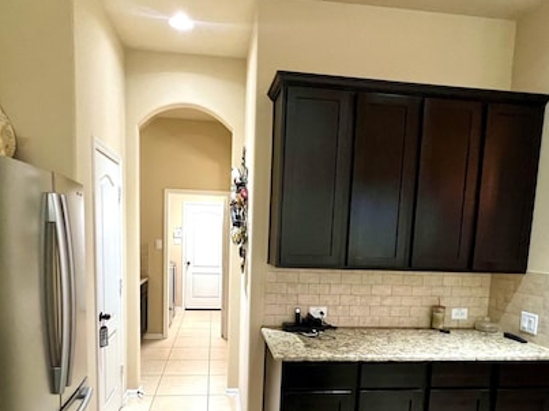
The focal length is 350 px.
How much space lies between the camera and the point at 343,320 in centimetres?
249

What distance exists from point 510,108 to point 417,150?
0.68 meters

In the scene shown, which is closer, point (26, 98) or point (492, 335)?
point (26, 98)

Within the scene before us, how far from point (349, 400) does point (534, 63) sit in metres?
2.57

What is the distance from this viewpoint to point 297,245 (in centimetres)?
220

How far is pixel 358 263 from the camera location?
2264 millimetres

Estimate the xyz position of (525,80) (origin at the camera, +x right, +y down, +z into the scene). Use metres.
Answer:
(1.75, -0.85, 2.65)

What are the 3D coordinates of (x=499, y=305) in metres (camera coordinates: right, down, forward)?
(1.64, 0.75, 2.56)

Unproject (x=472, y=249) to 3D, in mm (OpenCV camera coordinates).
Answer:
(1316, 314, 2383)

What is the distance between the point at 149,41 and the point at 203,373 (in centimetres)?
334

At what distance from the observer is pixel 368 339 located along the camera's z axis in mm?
2230

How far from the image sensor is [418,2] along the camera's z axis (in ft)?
8.57

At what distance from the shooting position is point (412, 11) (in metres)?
2.71

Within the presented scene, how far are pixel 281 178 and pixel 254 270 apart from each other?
27.3 inches

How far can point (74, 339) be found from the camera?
1575mm

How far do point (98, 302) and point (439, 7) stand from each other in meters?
3.17

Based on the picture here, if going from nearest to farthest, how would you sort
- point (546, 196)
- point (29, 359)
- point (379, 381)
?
point (29, 359)
point (379, 381)
point (546, 196)

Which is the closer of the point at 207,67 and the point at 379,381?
the point at 379,381

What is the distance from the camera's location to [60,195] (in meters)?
1.54

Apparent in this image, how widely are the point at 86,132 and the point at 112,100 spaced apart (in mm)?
712

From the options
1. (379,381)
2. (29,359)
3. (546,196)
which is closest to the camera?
(29,359)

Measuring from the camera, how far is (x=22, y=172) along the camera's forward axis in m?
1.35

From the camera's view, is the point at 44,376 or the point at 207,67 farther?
the point at 207,67
